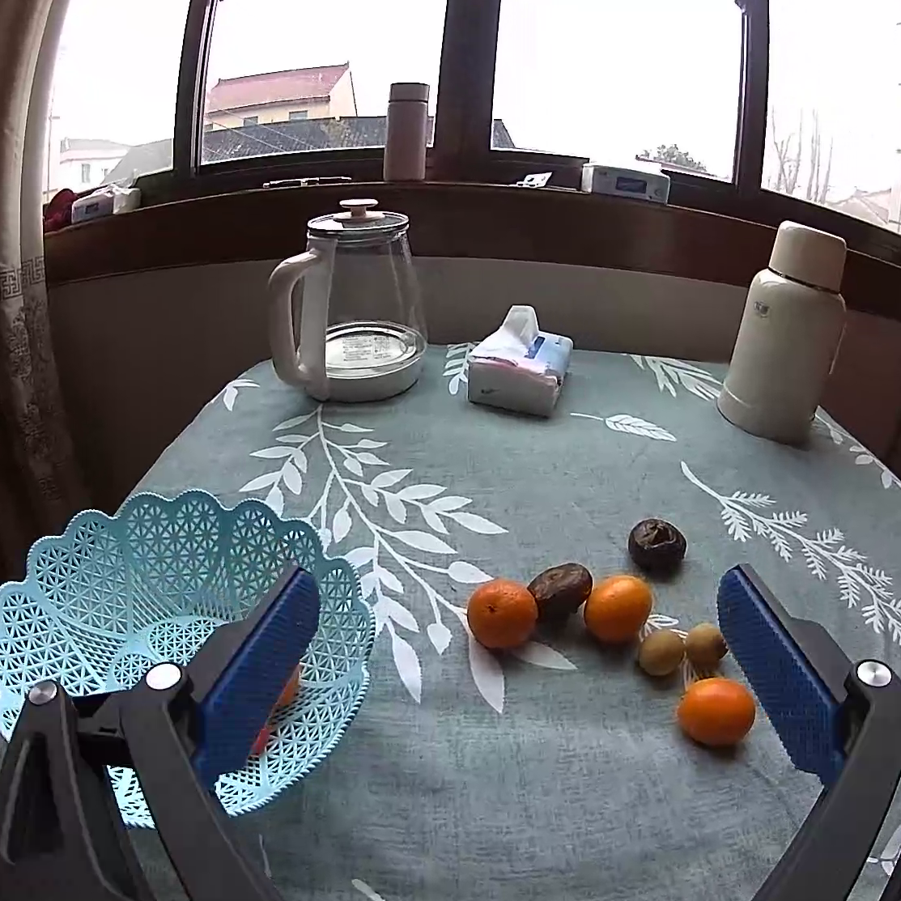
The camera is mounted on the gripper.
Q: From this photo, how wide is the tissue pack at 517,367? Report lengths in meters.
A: 0.099 meters
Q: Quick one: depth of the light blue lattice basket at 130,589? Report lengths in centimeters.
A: 22.9 centimeters
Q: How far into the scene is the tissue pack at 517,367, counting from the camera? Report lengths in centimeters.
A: 50.7 centimeters
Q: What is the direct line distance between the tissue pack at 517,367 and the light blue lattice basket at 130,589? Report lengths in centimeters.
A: 40.2 centimeters
